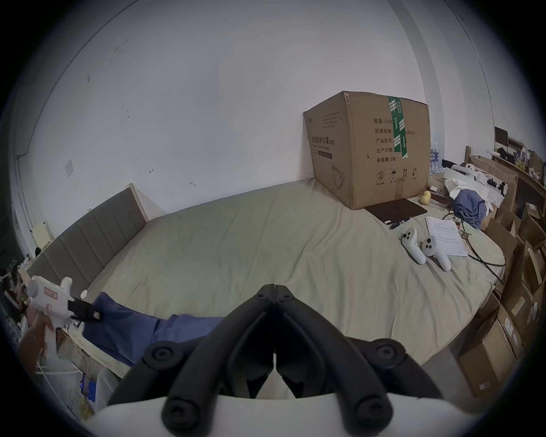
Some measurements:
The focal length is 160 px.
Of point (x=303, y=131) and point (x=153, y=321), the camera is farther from point (x=303, y=131).
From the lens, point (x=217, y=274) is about 47.0 cm away.
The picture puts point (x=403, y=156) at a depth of 54.0 cm.
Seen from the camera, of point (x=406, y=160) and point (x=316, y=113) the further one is point (x=316, y=113).
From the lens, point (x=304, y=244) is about 51.9 cm away.
